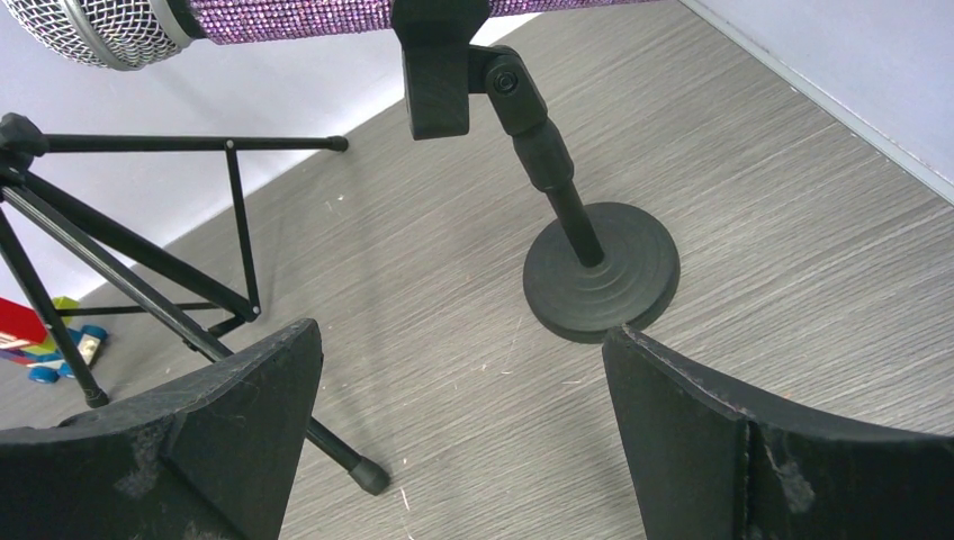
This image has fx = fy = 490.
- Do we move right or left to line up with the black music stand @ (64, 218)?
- Left
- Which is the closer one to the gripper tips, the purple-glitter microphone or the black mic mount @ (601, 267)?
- The purple-glitter microphone
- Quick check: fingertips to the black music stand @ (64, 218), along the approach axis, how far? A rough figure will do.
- 139 mm
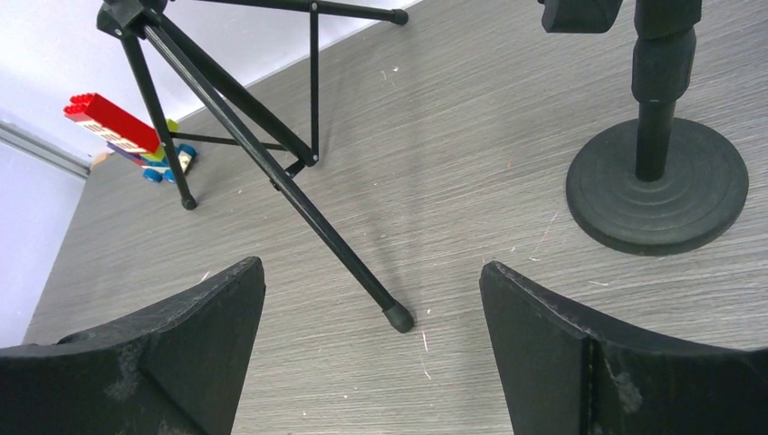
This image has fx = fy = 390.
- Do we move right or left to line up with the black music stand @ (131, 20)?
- Left
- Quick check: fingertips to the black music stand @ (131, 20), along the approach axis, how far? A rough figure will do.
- 194 mm
